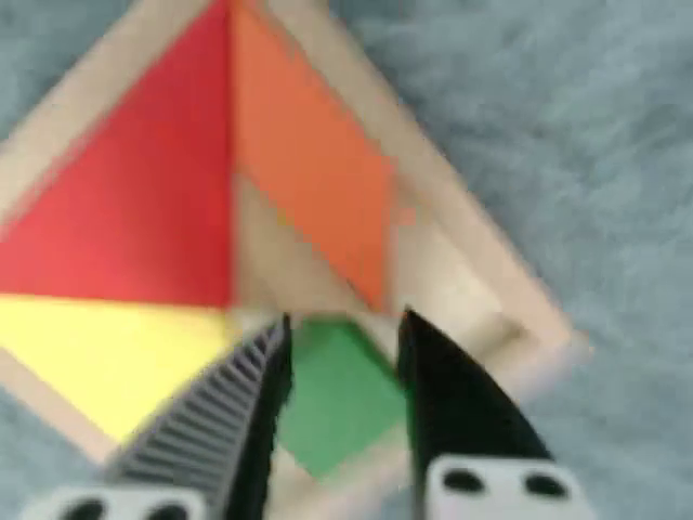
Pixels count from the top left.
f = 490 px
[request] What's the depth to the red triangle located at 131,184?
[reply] 91 mm
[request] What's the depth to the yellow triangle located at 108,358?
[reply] 109 mm
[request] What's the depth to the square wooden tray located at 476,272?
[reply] 101 mm
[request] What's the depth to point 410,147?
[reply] 89 mm
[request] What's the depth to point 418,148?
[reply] 89 mm
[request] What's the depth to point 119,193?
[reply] 92 mm
